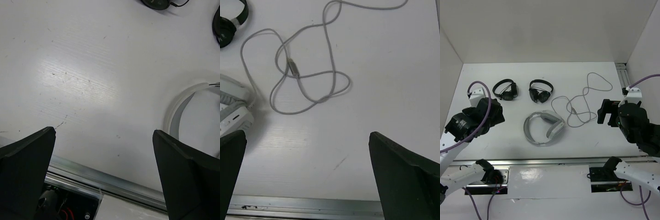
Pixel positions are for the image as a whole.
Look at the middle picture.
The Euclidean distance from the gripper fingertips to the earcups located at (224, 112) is 12.2in.
